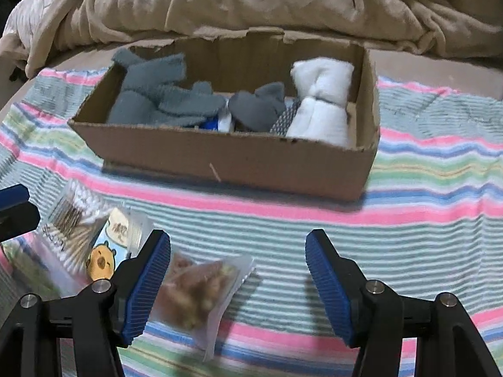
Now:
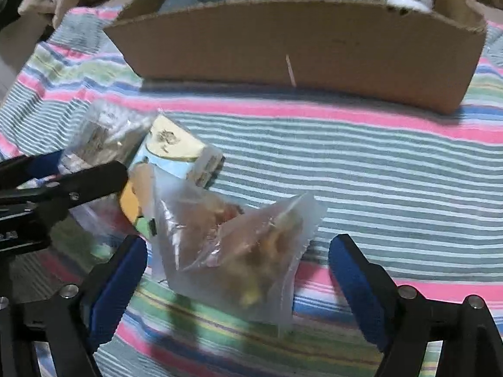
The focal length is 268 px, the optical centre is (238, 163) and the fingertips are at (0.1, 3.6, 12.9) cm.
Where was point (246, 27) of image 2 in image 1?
[176, 144]
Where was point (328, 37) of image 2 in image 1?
[238, 155]
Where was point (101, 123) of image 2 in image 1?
[76, 205]
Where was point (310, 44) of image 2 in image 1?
[226, 158]
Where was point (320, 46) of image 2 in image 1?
[233, 160]
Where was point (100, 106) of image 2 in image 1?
[75, 189]
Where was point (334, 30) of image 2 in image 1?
[242, 151]
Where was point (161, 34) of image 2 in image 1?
[113, 137]
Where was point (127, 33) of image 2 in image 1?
[87, 131]
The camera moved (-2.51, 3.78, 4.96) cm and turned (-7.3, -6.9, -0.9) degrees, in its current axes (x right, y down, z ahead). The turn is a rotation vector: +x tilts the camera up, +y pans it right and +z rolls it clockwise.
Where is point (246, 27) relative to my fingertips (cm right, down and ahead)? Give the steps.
In image 1: (176, 144)
Lens distortion: too large to triangulate
Depth ~ 13.5 cm
Right of the camera ~ 0.5 cm
Down from the camera ~ -7.6 cm
Offset = (right, down, depth) - fingertips = (0.5, -7.6, 13.5) - (0.1, 3.6, 12.9) = (0.4, -11.2, 0.6) cm
Is that point where the fingertips would close? no
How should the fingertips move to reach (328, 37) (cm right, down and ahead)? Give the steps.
In image 1: (238, 155)
Lens distortion: too large to triangulate
Depth ~ 12.1 cm
Right of the camera ~ 4.7 cm
Down from the camera ~ -6.5 cm
Offset = (right, down, depth) - fingertips = (4.7, -6.5, 12.1) - (0.1, 3.6, 12.9) = (4.6, -10.1, -0.8) cm
Is that point where the fingertips would close? no
